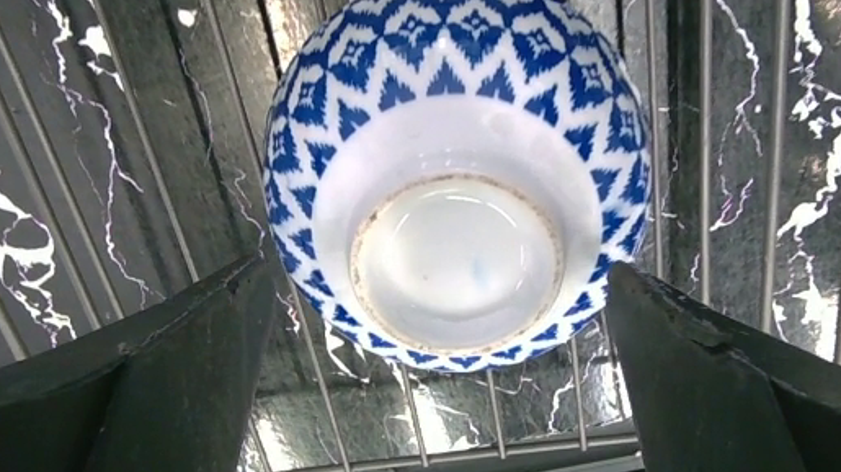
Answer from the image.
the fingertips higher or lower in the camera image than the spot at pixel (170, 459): higher
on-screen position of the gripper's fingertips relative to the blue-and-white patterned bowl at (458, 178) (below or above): below
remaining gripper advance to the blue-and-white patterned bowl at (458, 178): 0.8 centimeters
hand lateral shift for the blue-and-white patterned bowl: right: 0.3 centimeters
